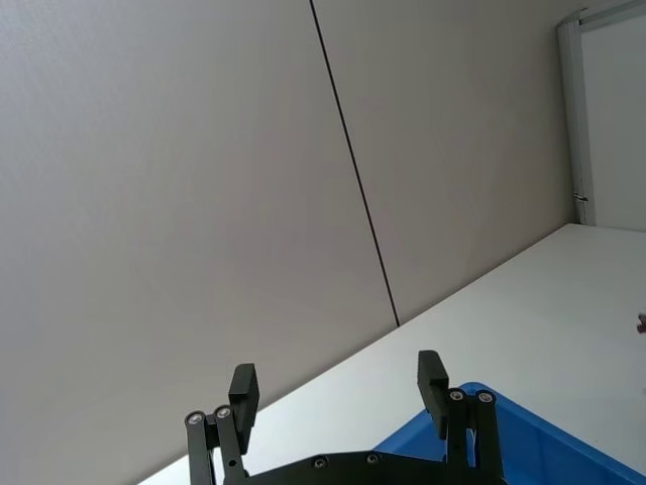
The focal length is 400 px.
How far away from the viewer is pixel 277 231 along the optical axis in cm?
50.5

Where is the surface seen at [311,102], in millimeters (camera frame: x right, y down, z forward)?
(-17, -168, 499)

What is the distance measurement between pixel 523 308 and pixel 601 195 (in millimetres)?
305

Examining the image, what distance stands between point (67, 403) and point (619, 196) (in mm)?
855

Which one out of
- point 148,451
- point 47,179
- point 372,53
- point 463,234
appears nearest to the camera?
point 47,179

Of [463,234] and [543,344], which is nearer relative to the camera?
[543,344]

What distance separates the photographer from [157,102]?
1.379 feet

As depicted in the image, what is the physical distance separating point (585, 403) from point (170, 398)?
0.452 meters

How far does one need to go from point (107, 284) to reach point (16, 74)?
216 millimetres

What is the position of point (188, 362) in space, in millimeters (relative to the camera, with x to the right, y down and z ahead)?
(-165, 151, 478)

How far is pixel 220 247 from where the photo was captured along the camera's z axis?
0.475 meters

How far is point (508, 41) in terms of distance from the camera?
0.628m

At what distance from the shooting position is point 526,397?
415 millimetres

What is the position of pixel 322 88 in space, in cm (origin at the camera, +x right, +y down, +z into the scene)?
(-0.3, -18.7, 50.2)

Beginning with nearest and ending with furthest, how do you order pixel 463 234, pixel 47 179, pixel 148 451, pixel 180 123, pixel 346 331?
pixel 47 179, pixel 180 123, pixel 148 451, pixel 346 331, pixel 463 234

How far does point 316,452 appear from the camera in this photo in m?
0.425

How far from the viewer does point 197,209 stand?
1.495ft

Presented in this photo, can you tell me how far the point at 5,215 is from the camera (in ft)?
1.232

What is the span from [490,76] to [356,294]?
401 millimetres

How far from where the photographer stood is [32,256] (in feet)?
1.280

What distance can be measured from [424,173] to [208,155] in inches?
12.45

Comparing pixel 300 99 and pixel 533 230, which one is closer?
pixel 300 99

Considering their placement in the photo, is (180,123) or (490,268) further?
(490,268)
